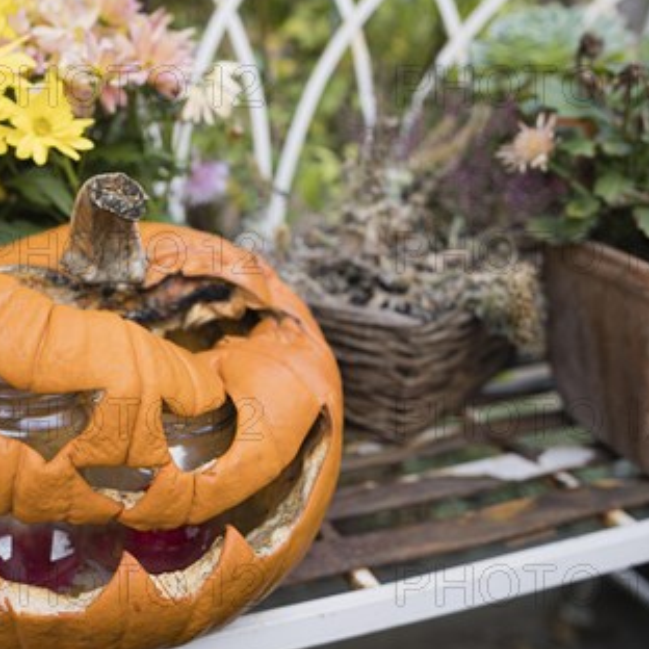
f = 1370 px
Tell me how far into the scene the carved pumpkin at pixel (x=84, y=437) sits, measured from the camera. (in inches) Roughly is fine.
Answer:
28 in
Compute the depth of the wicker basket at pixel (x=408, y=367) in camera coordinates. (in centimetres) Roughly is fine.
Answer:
91 cm
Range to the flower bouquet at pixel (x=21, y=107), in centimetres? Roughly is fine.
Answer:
78 cm
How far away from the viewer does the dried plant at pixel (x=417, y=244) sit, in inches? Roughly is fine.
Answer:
38 in
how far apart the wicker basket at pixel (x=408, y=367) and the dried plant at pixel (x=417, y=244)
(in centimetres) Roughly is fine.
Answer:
10 cm
